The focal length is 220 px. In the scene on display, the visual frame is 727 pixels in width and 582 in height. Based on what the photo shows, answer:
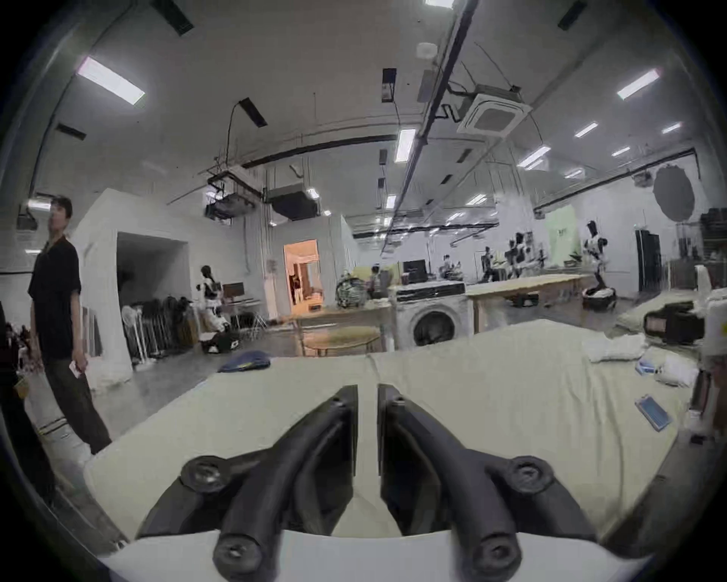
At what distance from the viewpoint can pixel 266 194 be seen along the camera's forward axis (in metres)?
5.103

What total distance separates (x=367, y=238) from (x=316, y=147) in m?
5.047

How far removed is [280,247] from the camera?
22.065ft

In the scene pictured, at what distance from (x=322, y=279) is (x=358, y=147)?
4624 mm

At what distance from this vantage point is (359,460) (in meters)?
0.400

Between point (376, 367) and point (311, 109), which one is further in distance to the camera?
point (311, 109)

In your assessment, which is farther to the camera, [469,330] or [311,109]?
[311,109]

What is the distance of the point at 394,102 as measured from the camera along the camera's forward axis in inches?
160.04

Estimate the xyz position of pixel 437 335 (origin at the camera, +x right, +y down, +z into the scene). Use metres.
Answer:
(0.624, 0.371, 1.741)

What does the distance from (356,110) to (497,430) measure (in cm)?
638.4

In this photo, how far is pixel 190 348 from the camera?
355.7 cm

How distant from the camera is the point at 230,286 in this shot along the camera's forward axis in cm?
497.7

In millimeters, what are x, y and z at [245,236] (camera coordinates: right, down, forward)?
(-3692, -1733, 5954)

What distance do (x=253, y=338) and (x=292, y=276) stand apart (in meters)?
2.997

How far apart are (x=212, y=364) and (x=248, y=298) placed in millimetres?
3336

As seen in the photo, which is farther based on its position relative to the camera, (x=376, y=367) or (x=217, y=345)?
(x=217, y=345)

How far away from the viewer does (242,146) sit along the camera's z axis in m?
4.813

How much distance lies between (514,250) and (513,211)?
2.799 metres

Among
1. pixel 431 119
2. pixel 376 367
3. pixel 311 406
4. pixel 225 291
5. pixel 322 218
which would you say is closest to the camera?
pixel 311 406

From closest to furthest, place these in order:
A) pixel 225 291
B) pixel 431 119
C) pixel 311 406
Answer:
pixel 311 406 < pixel 431 119 < pixel 225 291

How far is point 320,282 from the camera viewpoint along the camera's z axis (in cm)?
678.2

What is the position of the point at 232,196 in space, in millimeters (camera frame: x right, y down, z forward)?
(-3510, -2541, 4731)

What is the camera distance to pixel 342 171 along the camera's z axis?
24.966 feet
